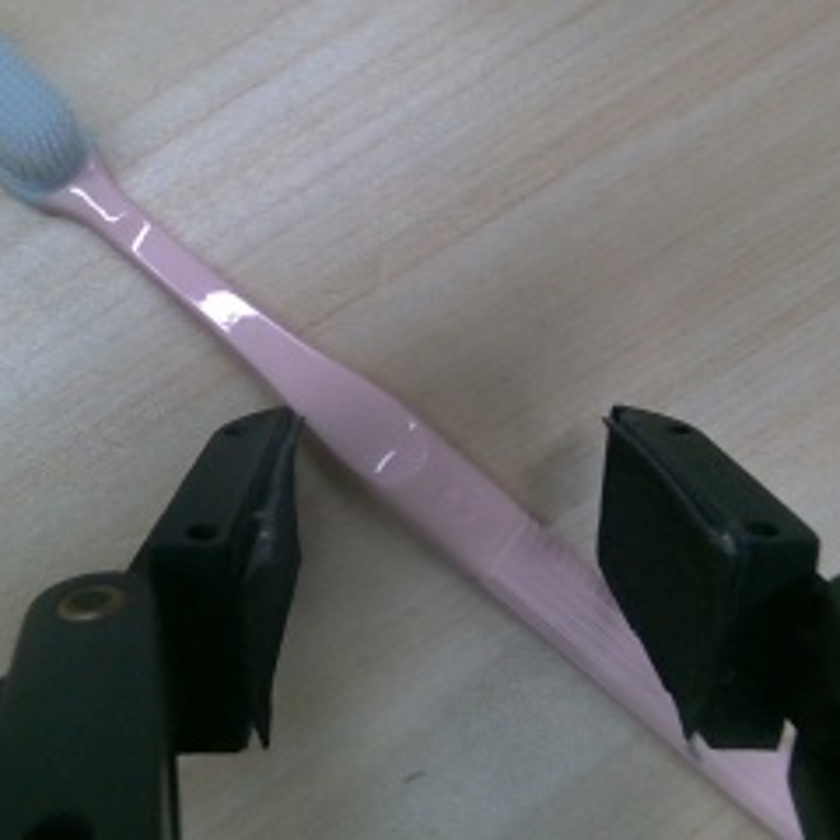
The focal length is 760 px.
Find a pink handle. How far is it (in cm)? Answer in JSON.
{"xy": [432, 484], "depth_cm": 11.2}
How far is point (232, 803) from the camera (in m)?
0.11
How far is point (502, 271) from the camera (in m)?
0.11
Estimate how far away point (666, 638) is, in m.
0.08
